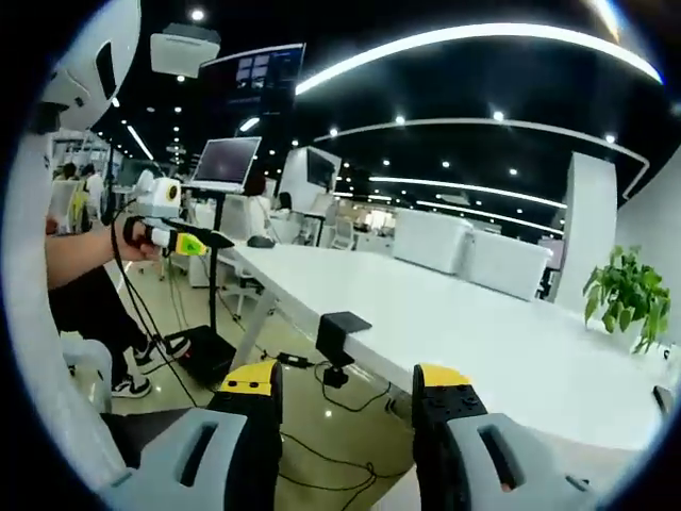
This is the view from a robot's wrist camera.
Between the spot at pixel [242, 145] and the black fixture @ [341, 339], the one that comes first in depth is the black fixture @ [341, 339].
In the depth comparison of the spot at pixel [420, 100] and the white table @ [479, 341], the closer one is the white table @ [479, 341].
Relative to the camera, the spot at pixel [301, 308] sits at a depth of 328 millimeters.
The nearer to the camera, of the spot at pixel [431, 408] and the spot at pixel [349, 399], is the spot at pixel [431, 408].
